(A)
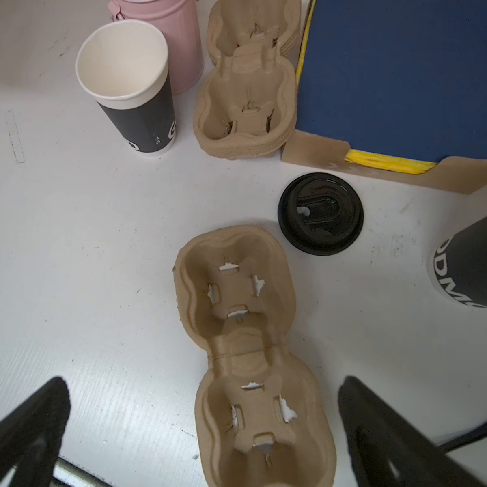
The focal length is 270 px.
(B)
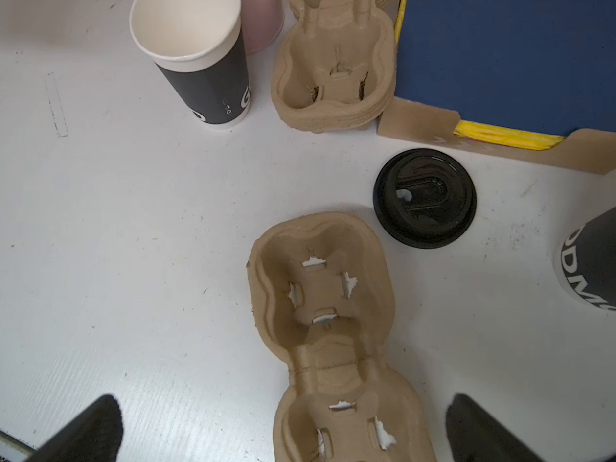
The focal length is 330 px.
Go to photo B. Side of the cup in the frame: left.
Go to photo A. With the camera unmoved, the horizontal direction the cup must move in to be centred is right.
